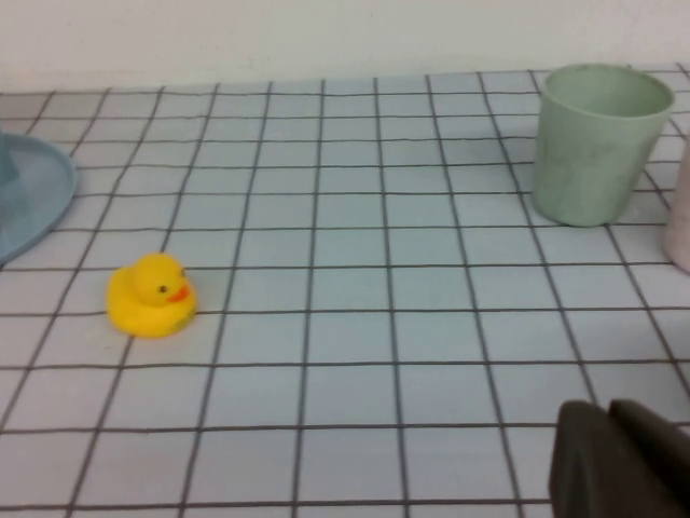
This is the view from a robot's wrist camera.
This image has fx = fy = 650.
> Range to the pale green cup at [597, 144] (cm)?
35.7 cm
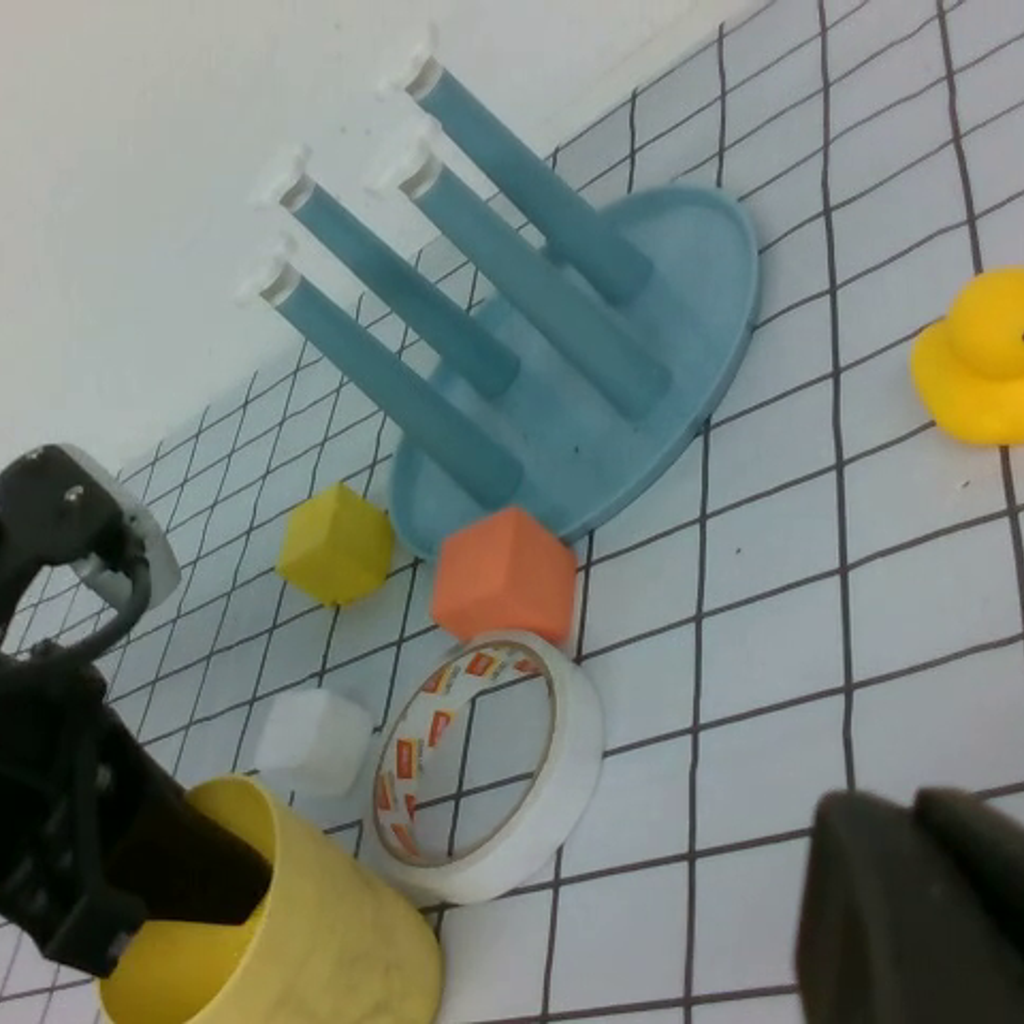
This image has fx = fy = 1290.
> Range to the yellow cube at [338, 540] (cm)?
47.4 cm
